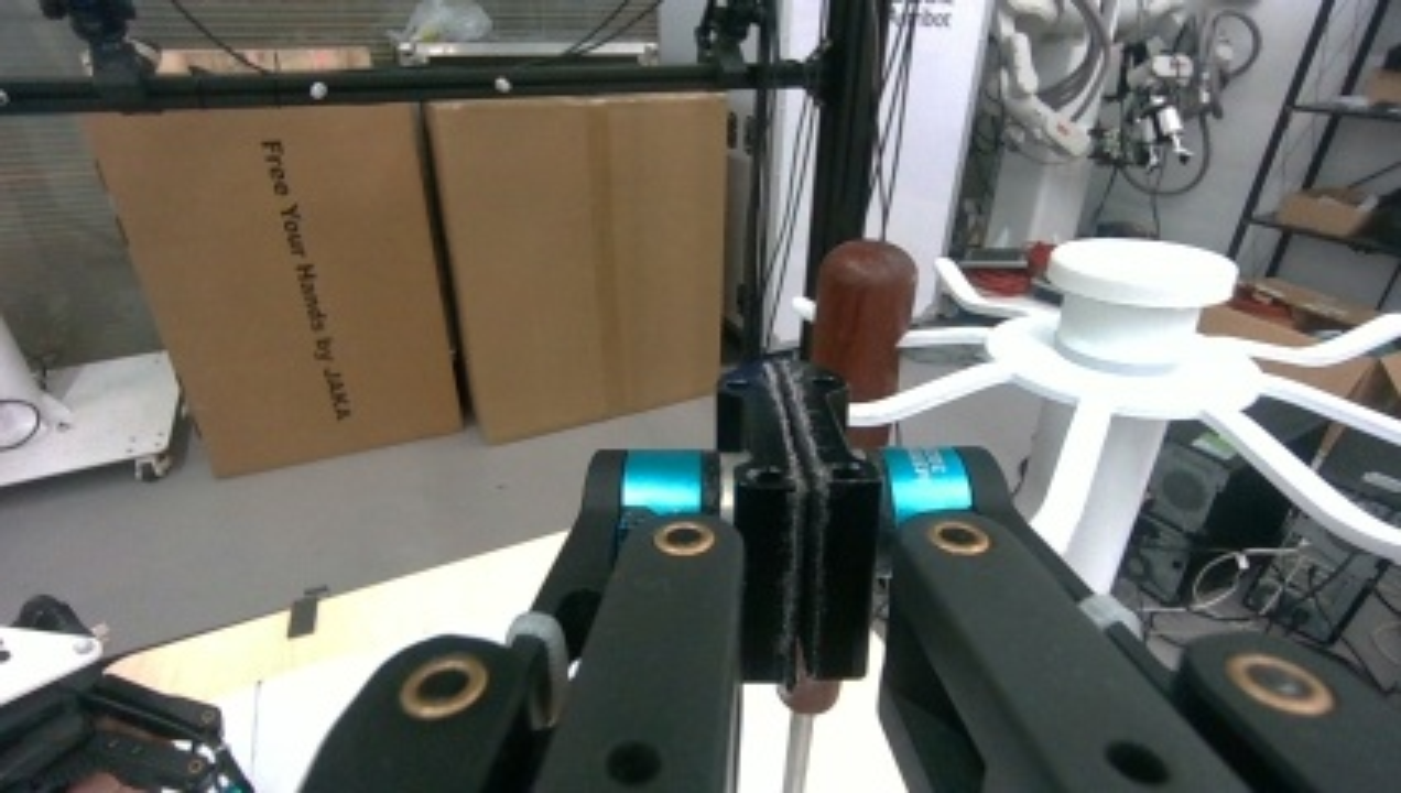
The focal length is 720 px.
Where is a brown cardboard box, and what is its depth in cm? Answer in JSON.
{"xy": [579, 180], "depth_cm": 178.5}
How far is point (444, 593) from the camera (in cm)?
64.6
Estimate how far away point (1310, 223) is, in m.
2.436
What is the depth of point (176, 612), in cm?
144.5
